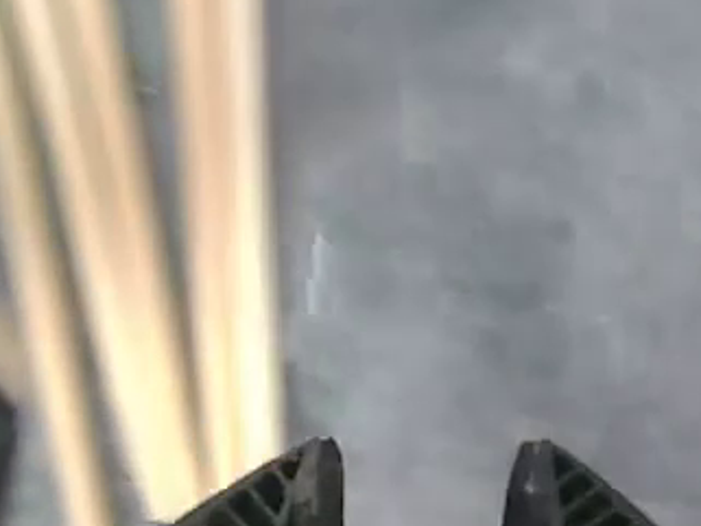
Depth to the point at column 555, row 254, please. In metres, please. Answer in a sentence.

The camera is separated from the point at column 555, row 254 by 0.149 m.

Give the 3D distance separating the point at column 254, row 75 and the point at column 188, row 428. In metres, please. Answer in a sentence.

The actual distance between the point at column 254, row 75 and the point at column 188, row 428 is close to 0.057 m.

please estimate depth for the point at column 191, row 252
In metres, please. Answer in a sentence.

Along the camera's viewing axis, the point at column 191, row 252 is 0.152 m out.

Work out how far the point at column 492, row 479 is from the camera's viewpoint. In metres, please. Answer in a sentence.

The point at column 492, row 479 lies at roughly 0.159 m from the camera.

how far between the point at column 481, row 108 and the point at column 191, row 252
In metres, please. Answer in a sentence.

Going straight from the point at column 481, row 108 to the point at column 191, row 252 covers 0.049 m.

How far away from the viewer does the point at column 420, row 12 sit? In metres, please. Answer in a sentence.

The camera is separated from the point at column 420, row 12 by 0.141 m.

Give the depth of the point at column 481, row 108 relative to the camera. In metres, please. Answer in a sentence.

The camera sees the point at column 481, row 108 at a depth of 0.144 m.

